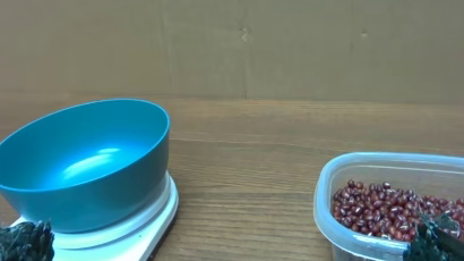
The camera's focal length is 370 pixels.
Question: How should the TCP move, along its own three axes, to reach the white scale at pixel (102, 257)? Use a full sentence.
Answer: The fingertips will meet the white scale at pixel (102, 257) after a gripper-frame move of 0.114 m to the left, 0.178 m down and 0.162 m forward.

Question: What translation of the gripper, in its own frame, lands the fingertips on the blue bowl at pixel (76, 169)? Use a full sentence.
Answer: In the end effector's own frame, reaching the blue bowl at pixel (76, 169) takes a move of 0.177 m to the left, 0.162 m down and 0.271 m forward.

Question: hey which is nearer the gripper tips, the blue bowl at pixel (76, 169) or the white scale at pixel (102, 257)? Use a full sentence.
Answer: Given the blue bowl at pixel (76, 169) and the white scale, the closer one to the gripper is the white scale.

